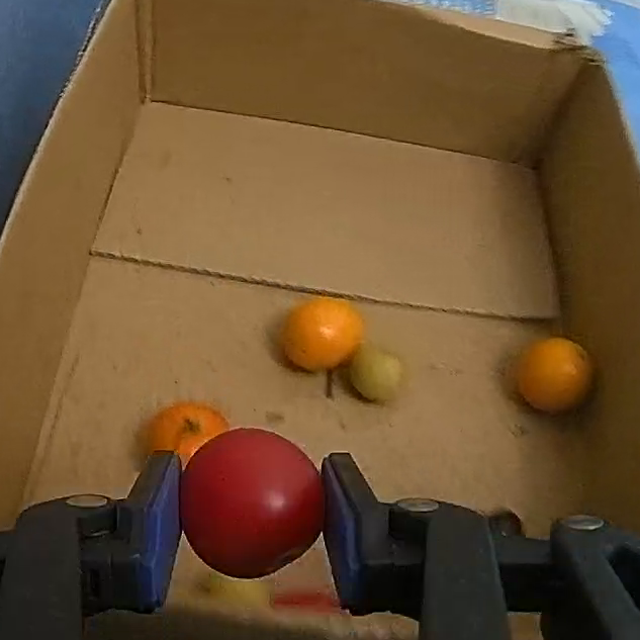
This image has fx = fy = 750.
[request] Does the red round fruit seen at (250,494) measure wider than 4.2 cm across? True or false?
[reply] false
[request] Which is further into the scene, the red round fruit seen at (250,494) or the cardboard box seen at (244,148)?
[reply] the cardboard box
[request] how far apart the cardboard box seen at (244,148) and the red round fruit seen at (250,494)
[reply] 36 cm
